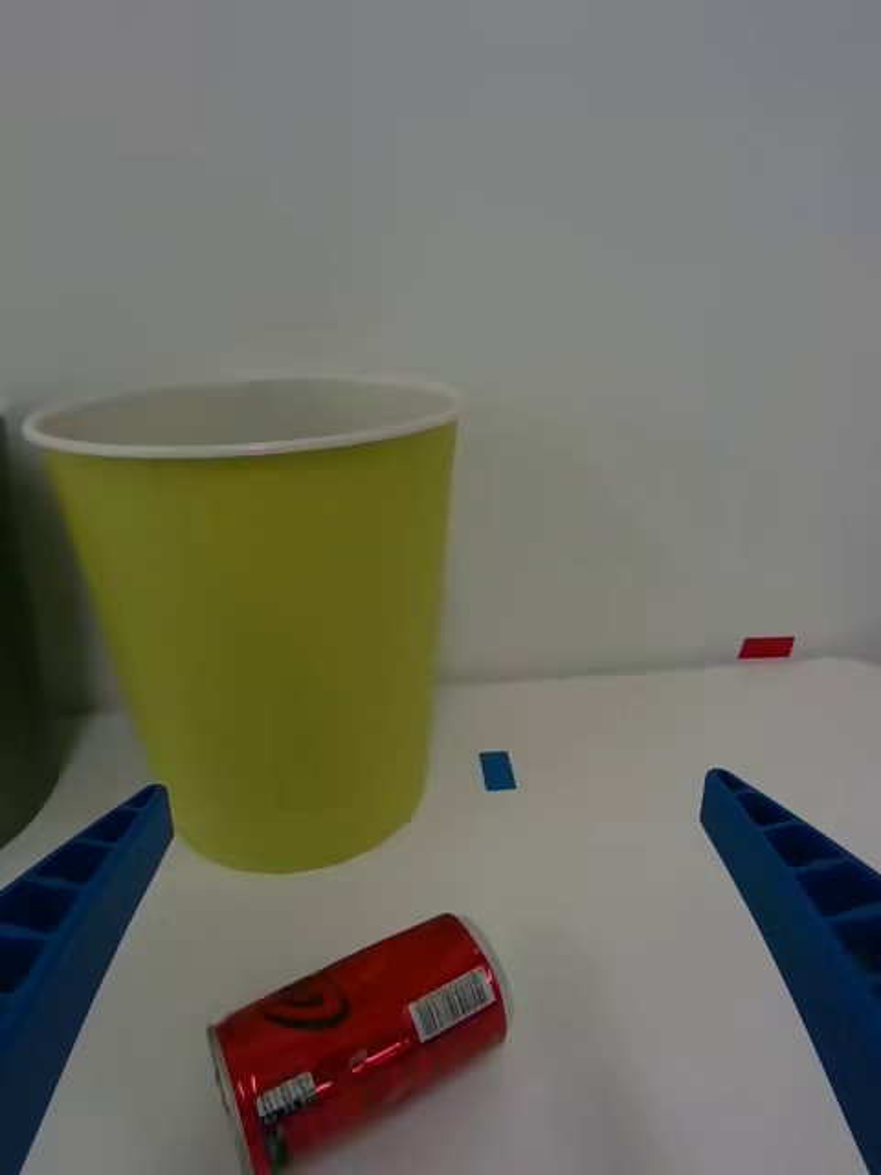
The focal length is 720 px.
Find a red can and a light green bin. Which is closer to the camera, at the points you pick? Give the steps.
Red can: at (358, 1045), depth ≈ 24.5 cm
Light green bin: at (276, 623), depth ≈ 31.0 cm
Compare the depths: 24.5 < 31.0
Answer: red can
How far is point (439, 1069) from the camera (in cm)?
26.0
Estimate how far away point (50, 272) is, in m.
0.386
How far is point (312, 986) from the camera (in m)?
0.262
